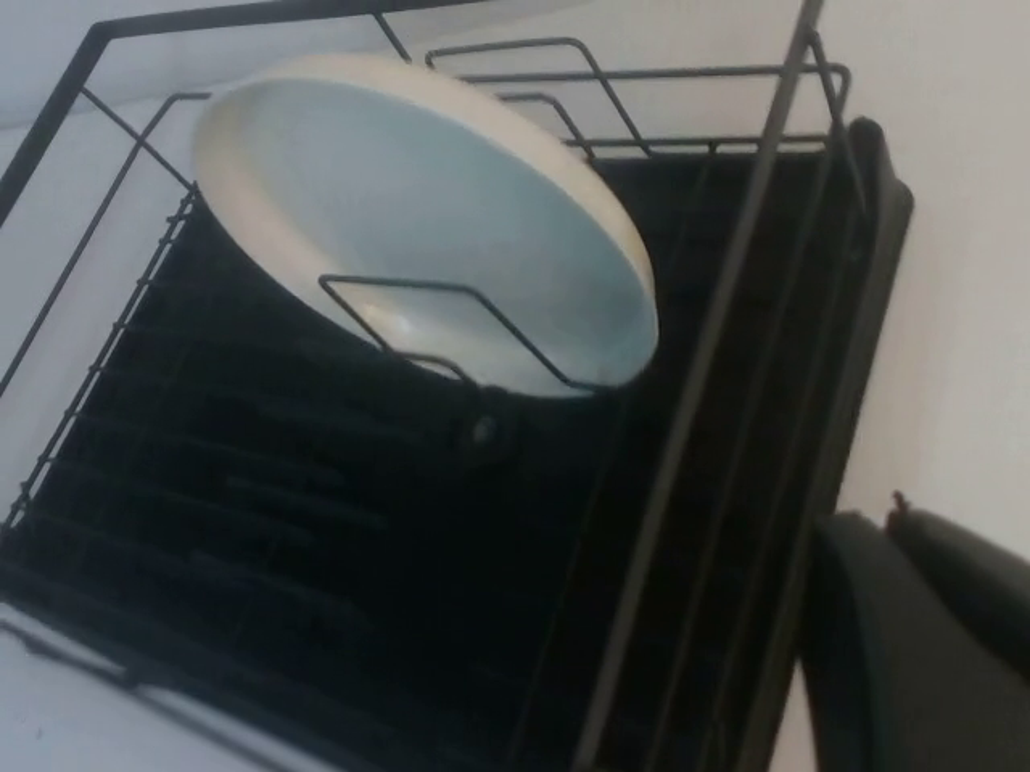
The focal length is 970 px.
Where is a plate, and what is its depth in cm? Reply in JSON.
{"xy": [436, 208], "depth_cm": 36.5}
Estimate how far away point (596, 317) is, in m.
0.382
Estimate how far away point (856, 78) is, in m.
0.472
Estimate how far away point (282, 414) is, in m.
0.508
